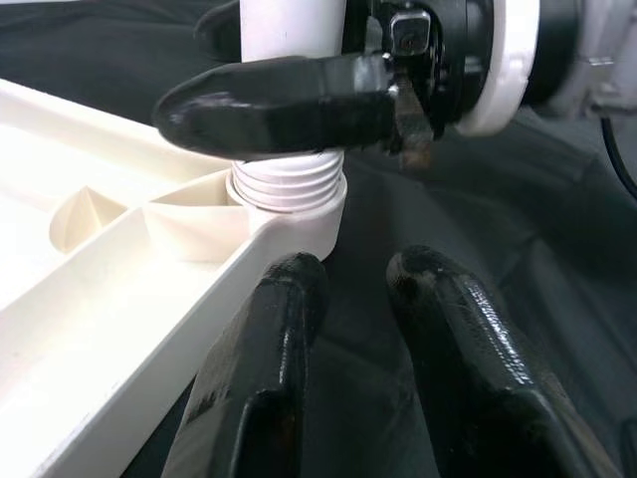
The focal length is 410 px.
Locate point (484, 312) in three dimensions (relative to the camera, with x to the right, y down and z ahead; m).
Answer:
(0.026, 0.012, 0.065)

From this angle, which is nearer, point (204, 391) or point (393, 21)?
point (204, 391)

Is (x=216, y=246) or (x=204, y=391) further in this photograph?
(x=216, y=246)

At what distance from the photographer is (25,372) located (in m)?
0.136

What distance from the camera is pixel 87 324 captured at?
15.0cm

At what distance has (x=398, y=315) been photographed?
0.092 metres

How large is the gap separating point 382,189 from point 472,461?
176 mm

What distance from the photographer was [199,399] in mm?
62

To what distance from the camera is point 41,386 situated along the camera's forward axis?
13.4 centimetres

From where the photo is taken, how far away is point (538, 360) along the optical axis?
0.059 meters

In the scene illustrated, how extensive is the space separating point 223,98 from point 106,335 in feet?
0.340

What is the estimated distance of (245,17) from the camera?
113 mm

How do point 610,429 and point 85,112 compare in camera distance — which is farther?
point 85,112

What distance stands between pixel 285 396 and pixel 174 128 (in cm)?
7.1

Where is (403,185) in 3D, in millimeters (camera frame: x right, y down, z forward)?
(47, -30, 231)

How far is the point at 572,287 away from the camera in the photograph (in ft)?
0.598

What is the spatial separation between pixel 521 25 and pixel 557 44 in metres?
0.016

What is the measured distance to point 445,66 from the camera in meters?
0.111

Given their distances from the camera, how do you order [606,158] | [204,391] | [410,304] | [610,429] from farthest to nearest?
[606,158]
[610,429]
[410,304]
[204,391]

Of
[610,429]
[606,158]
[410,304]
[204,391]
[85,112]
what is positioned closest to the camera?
[204,391]

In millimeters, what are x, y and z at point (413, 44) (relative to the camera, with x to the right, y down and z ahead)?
(25, -52, 108)

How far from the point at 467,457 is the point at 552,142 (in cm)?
25.7

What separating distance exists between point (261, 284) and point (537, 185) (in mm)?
210
